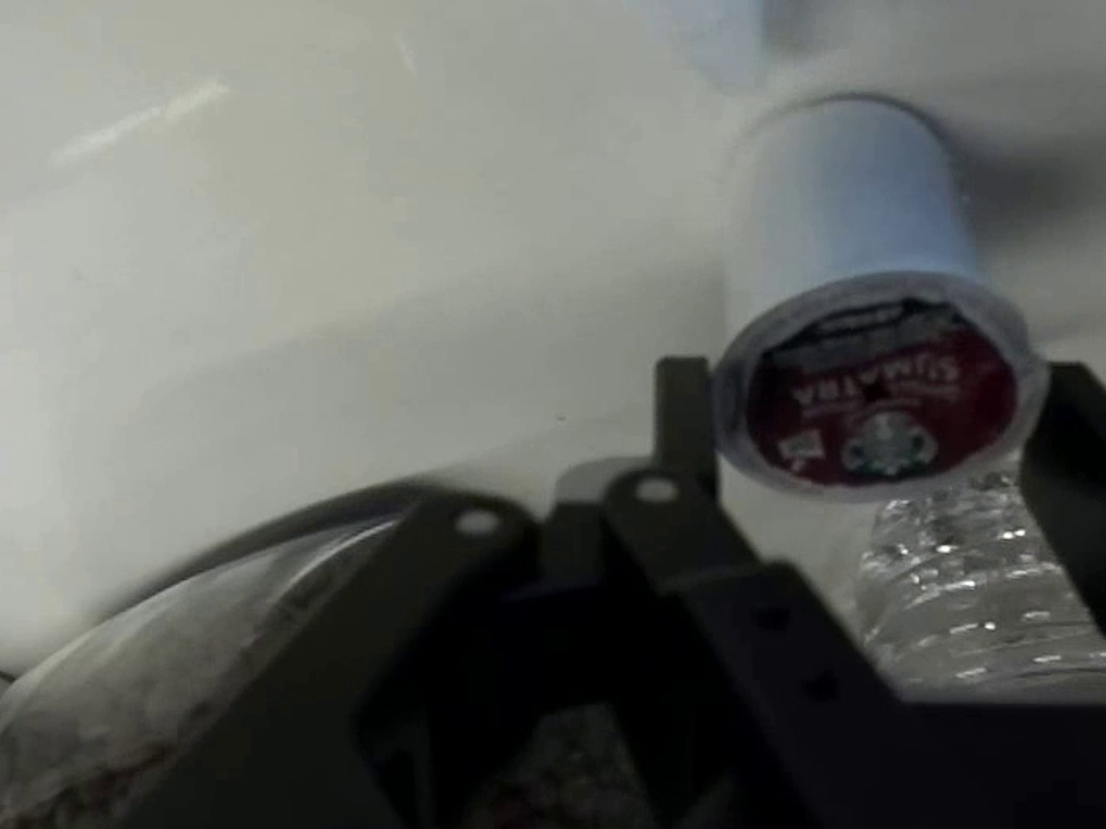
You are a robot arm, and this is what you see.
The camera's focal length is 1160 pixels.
I'm about to grab the white container. How wide is it?
0.039 meters
Please tell me how long the white container is.
0.063 meters
